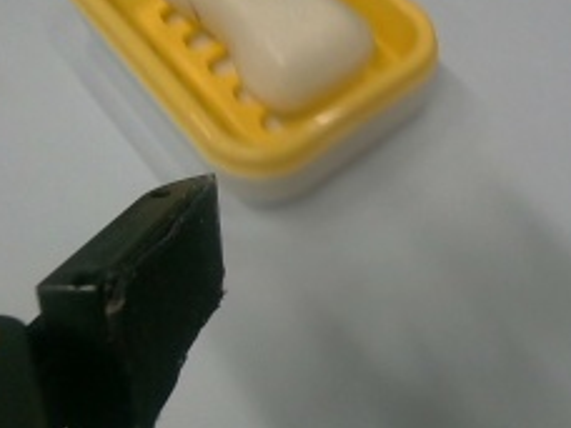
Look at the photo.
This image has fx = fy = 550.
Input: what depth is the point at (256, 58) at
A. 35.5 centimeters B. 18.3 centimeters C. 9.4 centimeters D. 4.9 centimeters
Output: B.
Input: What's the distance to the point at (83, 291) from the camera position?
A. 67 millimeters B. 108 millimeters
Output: A.
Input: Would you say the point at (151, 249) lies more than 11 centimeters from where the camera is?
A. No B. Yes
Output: A.
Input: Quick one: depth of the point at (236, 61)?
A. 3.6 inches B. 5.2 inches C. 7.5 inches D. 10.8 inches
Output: C.
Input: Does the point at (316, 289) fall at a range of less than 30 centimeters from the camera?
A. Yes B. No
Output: A.
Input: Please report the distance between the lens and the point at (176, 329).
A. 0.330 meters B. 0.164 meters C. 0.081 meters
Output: C.
